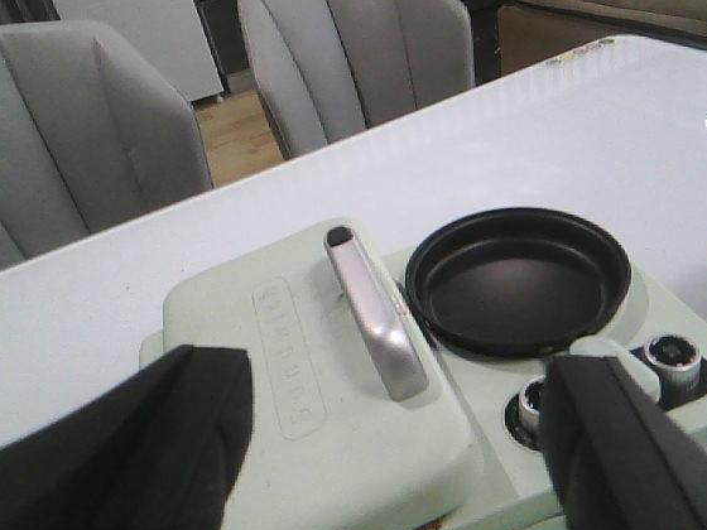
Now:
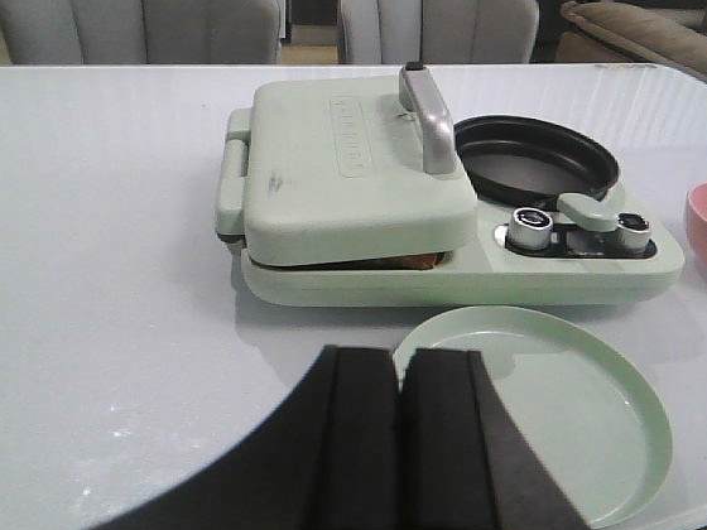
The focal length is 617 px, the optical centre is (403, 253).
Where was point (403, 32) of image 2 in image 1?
[332, 80]
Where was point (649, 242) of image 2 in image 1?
[701, 364]
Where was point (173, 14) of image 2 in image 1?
[85, 150]
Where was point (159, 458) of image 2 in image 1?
out of view
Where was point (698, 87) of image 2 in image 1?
[667, 52]
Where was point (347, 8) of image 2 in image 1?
[264, 79]
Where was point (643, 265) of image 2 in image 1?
[704, 410]
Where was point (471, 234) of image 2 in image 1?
[476, 470]
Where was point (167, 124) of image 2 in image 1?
[91, 331]
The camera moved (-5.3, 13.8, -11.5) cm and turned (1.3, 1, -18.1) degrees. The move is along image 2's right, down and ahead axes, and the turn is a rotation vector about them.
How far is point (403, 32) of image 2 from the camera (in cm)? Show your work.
Same point in image 1: (332, 80)
Lens distortion: small
With the camera's turn undone = (332, 80) rotated by (-1.3, -1, 18.1) degrees = (377, 79)
Disparity in y = 79 - 32 = 47 px
Pixels from centre = 79 - 253 = -174 px
Depth = (focal length * move down - pixels from centre * move ahead) / disparity = (617 * 13.8 - (-174) * (-11.5)) / 47 = (8514.6 - 2001) / 47 = 6513.6 / 47 = 138.6 cm
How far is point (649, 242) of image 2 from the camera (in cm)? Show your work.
Same point in image 1: (701, 364)
Lens distortion: small
With the camera's turn undone = (701, 364) rotated by (-1.3, -1, 18.1) degrees = (639, 463)
Disparity in y = 463 - 242 = 221 px
Pixels from centre = 463 - 253 = 210 px
Depth = (focal length * move down - pixels from centre * move ahead) / disparity = (617 * 13.8 - 210 * (-11.5)) / 221 = (8514.6 - (-2415)) / 221 = 10929.6 / 221 = 49.5 cm
